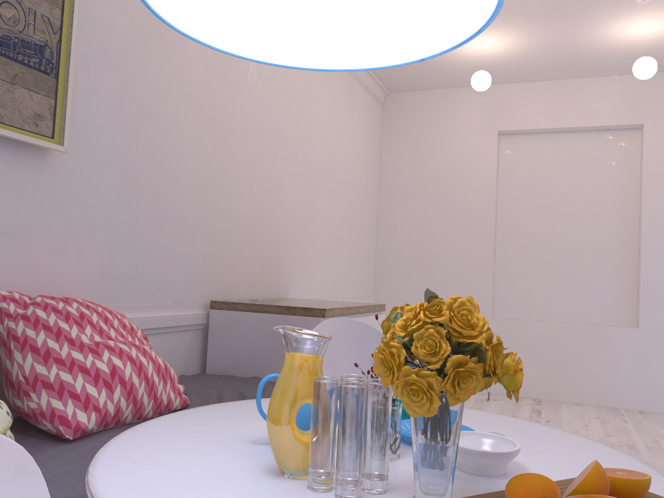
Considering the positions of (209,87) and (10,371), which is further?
(209,87)

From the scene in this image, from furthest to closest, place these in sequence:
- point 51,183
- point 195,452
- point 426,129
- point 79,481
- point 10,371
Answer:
point 426,129, point 51,183, point 10,371, point 79,481, point 195,452

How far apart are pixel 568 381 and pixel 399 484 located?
4605 millimetres

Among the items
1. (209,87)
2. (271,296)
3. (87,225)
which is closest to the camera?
(87,225)

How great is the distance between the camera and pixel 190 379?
271 centimetres

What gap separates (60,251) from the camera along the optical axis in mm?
2159

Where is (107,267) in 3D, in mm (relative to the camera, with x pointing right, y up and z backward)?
(-932, -77, -2384)

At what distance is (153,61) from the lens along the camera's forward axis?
2.61 metres

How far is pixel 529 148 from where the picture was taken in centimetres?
549

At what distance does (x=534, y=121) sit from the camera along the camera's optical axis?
5.36 m

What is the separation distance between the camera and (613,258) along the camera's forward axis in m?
5.16

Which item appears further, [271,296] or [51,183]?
[271,296]

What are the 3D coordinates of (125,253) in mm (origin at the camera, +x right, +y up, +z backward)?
(-891, -21, -2480)

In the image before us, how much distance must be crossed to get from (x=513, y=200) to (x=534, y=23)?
177 centimetres

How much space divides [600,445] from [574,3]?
137 inches

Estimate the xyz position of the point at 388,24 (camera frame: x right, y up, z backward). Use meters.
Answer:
(0.11, 0.44, -1.12)

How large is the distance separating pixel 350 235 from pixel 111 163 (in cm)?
295

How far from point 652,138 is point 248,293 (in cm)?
382

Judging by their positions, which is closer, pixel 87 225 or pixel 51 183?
pixel 51 183

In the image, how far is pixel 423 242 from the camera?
5671 mm

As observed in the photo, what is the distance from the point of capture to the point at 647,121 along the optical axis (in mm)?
5012

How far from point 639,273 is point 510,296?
1107mm

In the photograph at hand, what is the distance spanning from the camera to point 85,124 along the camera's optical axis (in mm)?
2253
